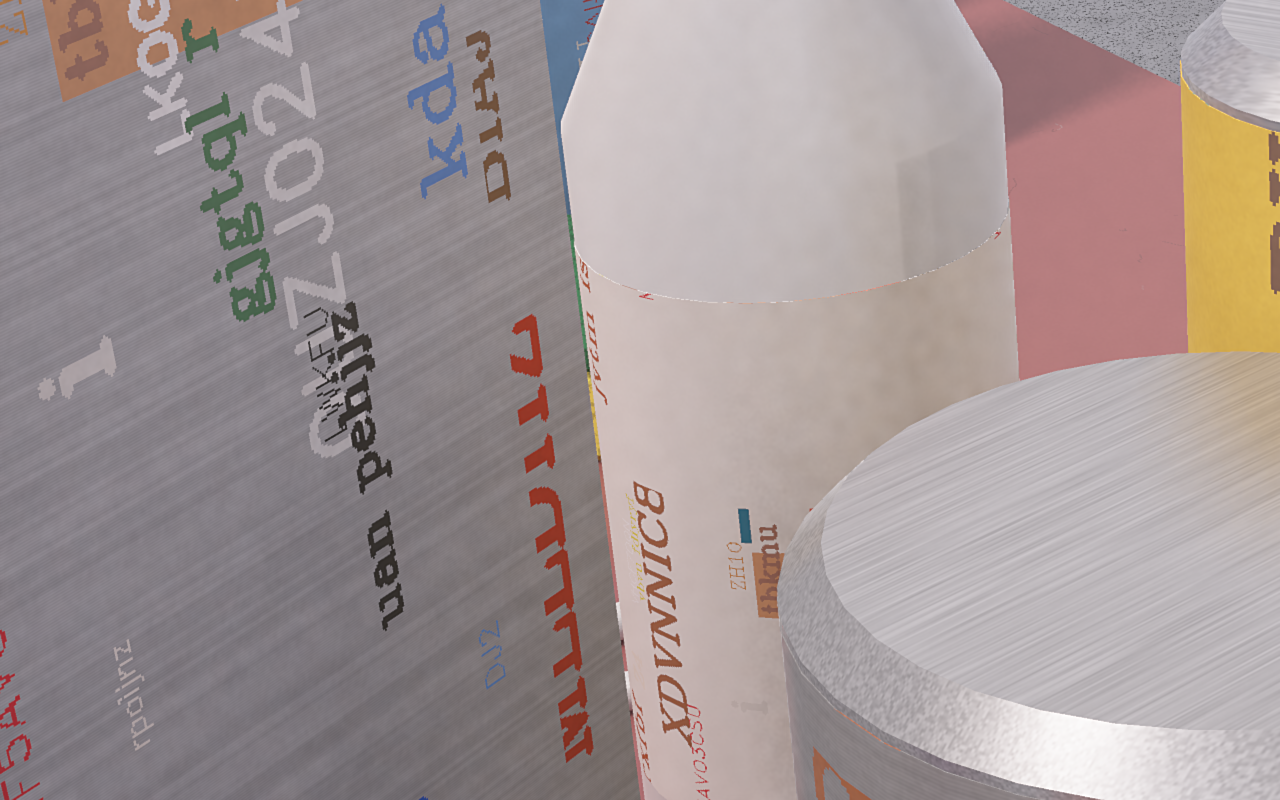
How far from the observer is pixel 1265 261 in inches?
10.44

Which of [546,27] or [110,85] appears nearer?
[110,85]

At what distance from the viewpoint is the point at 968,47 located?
34.1 centimetres

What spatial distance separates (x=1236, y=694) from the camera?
0.681 ft

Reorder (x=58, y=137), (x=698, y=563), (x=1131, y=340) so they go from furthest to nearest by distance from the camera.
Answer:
1. (x=1131, y=340)
2. (x=698, y=563)
3. (x=58, y=137)

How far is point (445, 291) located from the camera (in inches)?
10.28

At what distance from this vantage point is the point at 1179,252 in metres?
0.57

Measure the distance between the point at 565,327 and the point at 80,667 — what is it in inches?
2.56

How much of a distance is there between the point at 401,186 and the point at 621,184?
84 mm

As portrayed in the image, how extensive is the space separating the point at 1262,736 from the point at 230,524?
0.300 feet

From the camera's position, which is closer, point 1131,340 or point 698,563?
point 698,563

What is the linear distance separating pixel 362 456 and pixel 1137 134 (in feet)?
1.32

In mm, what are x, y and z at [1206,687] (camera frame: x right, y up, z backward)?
(42, -21, -209)

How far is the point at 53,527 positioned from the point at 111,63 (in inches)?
1.48

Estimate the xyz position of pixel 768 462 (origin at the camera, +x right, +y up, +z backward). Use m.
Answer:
(0.016, -0.008, -0.342)

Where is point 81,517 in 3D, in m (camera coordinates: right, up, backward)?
(-0.046, -0.010, -0.230)

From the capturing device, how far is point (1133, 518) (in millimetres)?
234

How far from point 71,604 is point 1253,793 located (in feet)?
0.32

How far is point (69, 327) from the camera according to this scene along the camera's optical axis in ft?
0.74

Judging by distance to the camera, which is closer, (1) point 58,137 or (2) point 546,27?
(1) point 58,137

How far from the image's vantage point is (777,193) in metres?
0.33

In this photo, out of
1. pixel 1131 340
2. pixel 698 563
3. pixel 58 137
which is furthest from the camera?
pixel 1131 340

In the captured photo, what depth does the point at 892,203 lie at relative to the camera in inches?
12.98
